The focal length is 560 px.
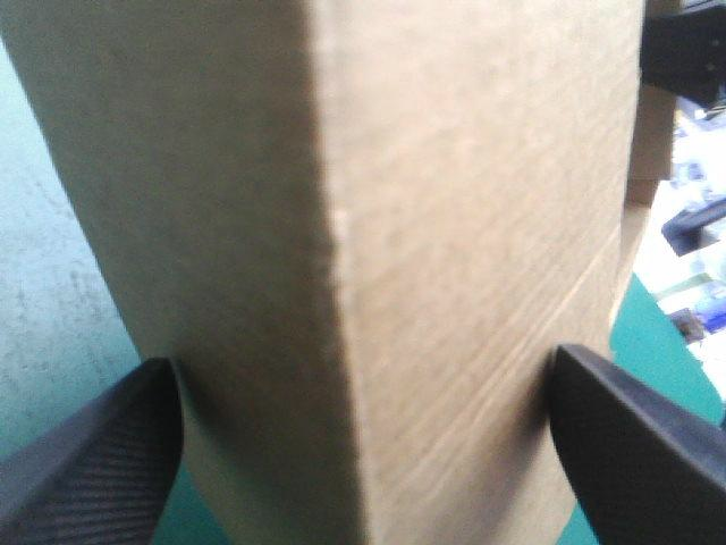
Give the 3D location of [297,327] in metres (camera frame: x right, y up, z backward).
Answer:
(-0.008, -0.010, -0.070)

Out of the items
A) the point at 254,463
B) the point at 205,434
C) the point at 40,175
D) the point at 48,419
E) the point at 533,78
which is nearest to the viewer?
the point at 533,78

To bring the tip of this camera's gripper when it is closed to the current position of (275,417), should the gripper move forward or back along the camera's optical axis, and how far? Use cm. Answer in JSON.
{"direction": "back", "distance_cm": 3.2}

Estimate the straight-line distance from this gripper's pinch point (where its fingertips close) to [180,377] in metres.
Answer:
0.040

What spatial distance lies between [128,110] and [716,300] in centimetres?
240.0

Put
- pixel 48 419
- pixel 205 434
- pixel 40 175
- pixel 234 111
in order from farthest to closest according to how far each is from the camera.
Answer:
pixel 40 175 > pixel 48 419 > pixel 205 434 > pixel 234 111

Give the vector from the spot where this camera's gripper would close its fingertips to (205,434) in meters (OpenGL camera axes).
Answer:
(-0.036, -0.011, -0.007)

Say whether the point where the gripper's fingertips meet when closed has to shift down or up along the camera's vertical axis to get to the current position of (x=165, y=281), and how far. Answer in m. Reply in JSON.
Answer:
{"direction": "up", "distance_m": 0.025}

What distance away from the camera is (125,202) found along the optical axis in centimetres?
10.1

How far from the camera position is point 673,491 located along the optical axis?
77 millimetres

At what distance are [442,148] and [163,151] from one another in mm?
39

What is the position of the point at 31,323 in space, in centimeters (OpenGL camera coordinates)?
(-19.8, -4.8, -34.3)

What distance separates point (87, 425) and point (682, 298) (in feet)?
7.823

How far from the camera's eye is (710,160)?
2.576 meters

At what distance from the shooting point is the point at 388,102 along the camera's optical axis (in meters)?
0.061

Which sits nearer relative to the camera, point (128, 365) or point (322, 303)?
point (322, 303)

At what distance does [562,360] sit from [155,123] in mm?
86

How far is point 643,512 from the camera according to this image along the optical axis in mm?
85

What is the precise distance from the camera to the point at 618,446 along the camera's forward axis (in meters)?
0.092

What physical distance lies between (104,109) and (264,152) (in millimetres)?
44

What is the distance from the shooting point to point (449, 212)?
0.076m

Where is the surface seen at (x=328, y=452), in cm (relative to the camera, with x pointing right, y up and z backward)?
(-0.4, -2.9, -7.7)

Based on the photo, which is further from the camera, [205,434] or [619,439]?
[205,434]

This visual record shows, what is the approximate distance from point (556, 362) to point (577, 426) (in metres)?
0.013

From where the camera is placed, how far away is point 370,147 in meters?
0.060

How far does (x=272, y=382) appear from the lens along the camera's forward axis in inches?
3.28

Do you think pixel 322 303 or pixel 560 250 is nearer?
pixel 322 303
